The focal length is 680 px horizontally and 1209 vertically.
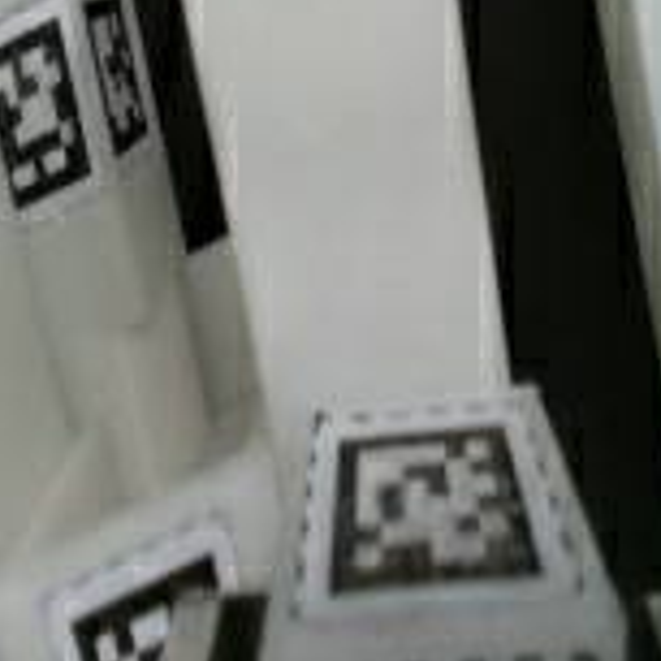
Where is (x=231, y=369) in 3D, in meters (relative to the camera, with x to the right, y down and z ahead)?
(-0.028, 0.006, 0.199)

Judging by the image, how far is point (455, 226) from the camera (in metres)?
0.092

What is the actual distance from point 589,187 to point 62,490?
13.7cm

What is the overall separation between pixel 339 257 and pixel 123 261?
8.7cm

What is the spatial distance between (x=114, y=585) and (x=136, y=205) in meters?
0.083

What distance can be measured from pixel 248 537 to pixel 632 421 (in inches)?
5.48

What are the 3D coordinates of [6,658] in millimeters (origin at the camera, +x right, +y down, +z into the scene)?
(-46, 27, 104)

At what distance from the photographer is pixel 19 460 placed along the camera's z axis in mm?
119

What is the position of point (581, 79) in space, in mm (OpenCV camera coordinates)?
(67, -38, 178)

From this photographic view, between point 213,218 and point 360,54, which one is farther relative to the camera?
point 213,218

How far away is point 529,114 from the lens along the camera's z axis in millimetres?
181

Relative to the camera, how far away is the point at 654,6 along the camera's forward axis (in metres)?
0.146

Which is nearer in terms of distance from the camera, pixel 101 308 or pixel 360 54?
pixel 360 54

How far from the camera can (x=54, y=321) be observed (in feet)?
0.537

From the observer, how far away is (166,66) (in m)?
0.187

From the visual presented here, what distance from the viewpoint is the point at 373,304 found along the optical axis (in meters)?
0.094

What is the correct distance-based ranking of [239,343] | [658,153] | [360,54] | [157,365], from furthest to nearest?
[239,343]
[157,365]
[658,153]
[360,54]

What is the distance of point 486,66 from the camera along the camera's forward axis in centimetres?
17.9

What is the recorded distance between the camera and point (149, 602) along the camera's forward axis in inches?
3.97

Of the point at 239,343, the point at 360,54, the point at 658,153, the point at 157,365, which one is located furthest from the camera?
the point at 239,343

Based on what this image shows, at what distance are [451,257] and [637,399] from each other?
12.6 centimetres

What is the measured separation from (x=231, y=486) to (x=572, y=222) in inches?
4.87
